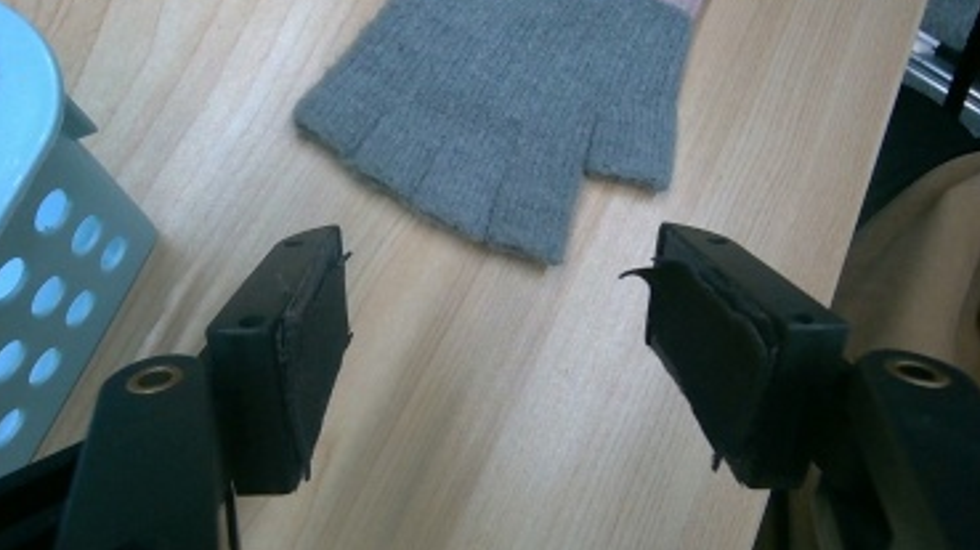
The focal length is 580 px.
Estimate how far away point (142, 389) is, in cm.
7.2
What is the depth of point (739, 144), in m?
0.20
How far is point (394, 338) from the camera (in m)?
0.17
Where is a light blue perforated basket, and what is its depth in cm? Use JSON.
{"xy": [25, 237], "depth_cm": 10.7}
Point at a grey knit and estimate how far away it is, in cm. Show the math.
Position in the image: (497, 89)
Opposite edges: (381, 14), (667, 177)
Apparent size = sqrt((667 - 381)**2 + (177 - 14)**2) = 329 px
Actual size ~ 10.8 cm
Depth = focal length * actual size / apparent size = 580 * 10.8 / 329 = 19.0 cm
